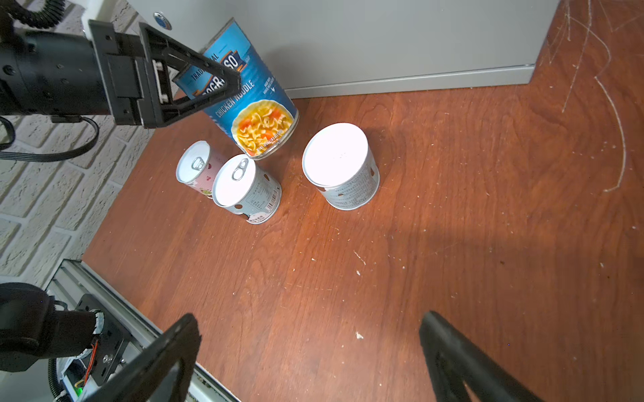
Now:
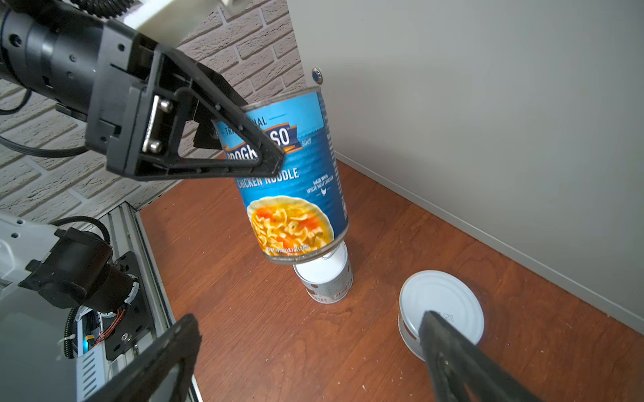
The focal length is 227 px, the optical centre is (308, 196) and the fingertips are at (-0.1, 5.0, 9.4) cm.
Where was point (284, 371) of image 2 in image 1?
[250, 291]
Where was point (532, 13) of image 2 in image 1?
out of view
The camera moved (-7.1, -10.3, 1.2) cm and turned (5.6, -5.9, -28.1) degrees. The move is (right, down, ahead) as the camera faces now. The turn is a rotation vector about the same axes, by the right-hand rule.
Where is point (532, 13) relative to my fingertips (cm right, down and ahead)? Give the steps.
Match in image 1: out of view, so can't triangulate
Depth ≈ 16.3 cm
Right of the camera ≈ 16.2 cm
Down from the camera ≈ -12.3 cm
Offset = (right, down, depth) − fingertips = (16.2, -12.3, 16.3) − (-0.1, 5.0, 9.4) = (16.3, -17.3, 6.9) cm
Would the fingertips close on that exact spot? no
